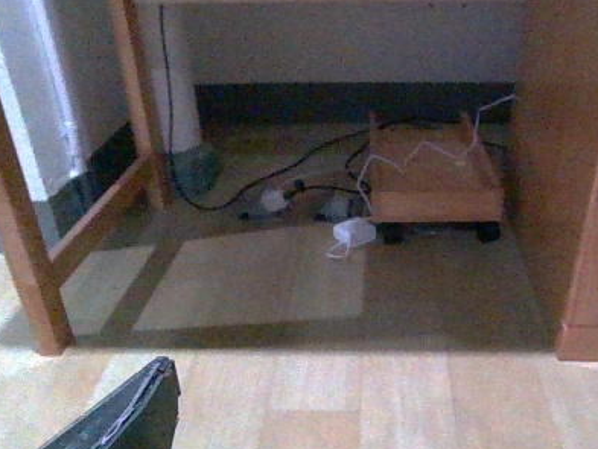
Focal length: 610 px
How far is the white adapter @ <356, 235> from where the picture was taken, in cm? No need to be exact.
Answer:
120 cm
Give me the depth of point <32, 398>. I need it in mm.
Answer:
890 mm
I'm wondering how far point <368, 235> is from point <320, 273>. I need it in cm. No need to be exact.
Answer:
15 cm
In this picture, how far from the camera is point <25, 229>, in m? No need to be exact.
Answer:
0.87 m
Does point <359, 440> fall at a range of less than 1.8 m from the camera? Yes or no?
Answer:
yes
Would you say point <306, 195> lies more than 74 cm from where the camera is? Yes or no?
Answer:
yes
